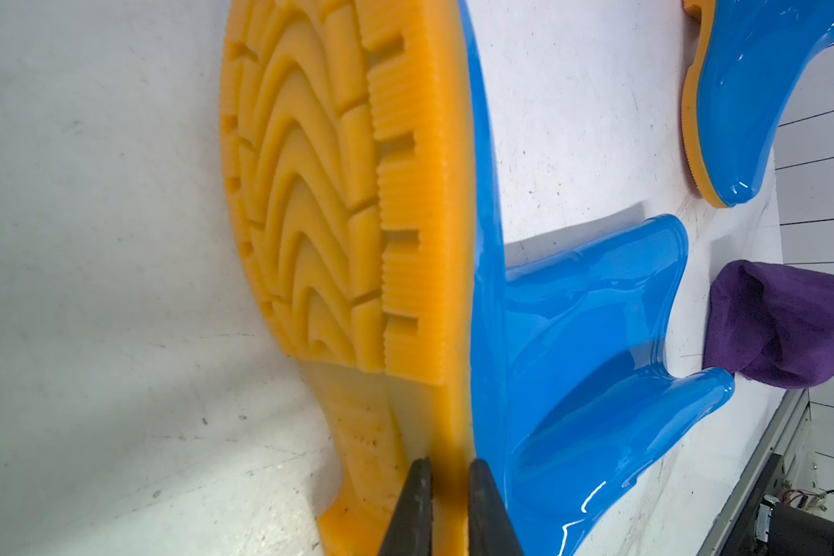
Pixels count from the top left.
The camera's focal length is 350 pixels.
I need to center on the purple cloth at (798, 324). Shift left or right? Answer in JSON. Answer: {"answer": "right"}
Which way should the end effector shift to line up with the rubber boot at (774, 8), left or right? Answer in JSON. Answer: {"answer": "right"}
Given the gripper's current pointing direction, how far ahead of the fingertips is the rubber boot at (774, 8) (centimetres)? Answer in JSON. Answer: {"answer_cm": 27.2}
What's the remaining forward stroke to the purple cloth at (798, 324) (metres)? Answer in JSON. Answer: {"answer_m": 0.194}
